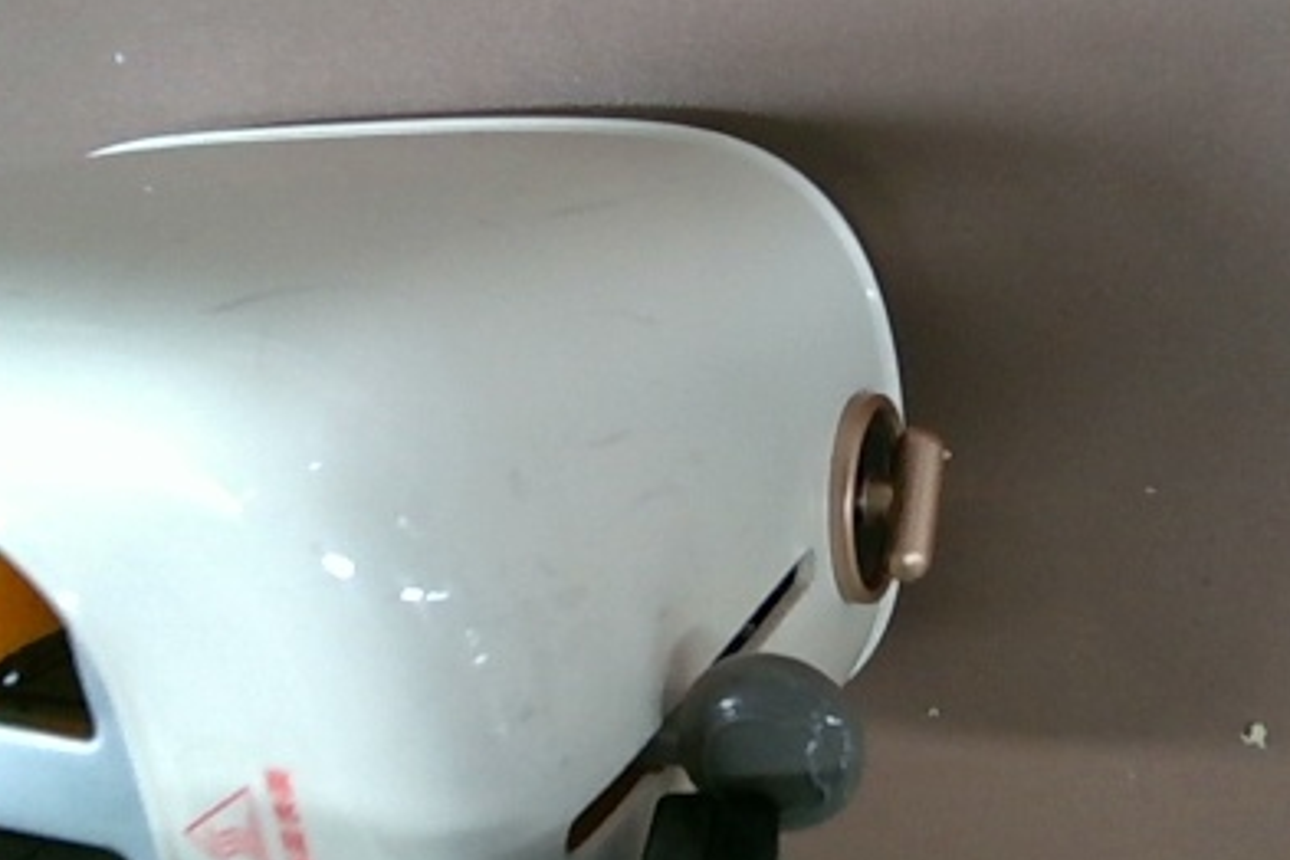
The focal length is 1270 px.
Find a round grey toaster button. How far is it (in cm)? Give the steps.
Location: (769, 746)
Endpoints: (688, 699), (859, 774)
Span in the image = sqrt((859 - 688)^2 + (774 - 699)^2) = 187 px
Real span ≈ 2.3 cm
Distance from the camera = focal length * real span / span in the image = 1270 * 2.3 / 187 = 15.6 cm
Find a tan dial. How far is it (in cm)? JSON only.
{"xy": [894, 500], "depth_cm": 23.7}
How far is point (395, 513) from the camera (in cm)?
13.6
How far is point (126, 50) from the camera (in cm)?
31.5
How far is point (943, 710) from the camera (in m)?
0.297
